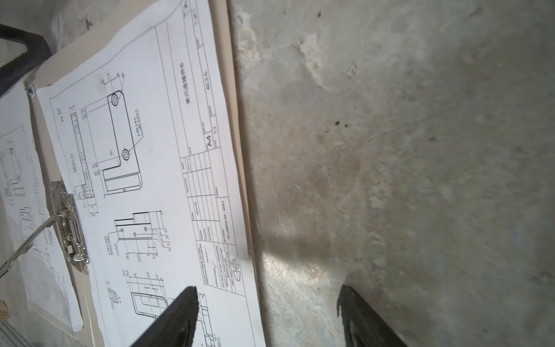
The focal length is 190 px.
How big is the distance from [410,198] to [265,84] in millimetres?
83

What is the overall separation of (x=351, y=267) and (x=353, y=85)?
0.078 meters

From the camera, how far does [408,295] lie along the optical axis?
0.276 feet

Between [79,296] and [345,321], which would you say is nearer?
[345,321]

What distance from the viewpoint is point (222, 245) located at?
5.01 inches

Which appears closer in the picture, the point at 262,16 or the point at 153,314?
the point at 262,16

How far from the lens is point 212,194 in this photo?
12.5 centimetres

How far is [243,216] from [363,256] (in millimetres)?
66

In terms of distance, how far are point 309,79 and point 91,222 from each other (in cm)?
24.7

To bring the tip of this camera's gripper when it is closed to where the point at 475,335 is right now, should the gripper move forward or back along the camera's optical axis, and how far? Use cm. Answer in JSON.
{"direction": "back", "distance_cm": 1.9}

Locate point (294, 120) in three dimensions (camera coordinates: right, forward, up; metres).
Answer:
(0.012, 0.096, 0.029)

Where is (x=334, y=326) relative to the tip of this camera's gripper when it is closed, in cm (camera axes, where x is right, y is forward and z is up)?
(3.5, 0.6, -1.9)

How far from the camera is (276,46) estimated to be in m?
0.095

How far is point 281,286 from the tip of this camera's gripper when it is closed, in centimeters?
2.0

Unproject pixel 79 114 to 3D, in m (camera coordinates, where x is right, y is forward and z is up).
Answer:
(-0.178, 0.183, 0.061)

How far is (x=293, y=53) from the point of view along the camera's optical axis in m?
0.092

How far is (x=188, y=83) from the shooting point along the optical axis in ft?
0.399

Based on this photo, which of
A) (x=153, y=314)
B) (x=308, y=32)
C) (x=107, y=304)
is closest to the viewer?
(x=308, y=32)

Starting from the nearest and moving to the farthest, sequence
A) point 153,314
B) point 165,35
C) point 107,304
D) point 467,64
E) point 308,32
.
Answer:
point 467,64 → point 308,32 → point 165,35 → point 153,314 → point 107,304

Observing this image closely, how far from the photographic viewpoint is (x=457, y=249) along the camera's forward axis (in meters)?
0.075

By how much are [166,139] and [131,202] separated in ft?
0.226

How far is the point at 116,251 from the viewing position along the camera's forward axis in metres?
0.188

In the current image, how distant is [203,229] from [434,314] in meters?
0.127

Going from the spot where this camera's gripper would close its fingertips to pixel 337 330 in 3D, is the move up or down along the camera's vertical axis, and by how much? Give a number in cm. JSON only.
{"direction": "down", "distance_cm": 2.1}

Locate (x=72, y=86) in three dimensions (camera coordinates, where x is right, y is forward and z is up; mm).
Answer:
(-184, 182, 85)

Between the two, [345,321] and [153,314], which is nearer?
[345,321]

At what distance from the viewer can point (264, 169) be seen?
10.7 centimetres
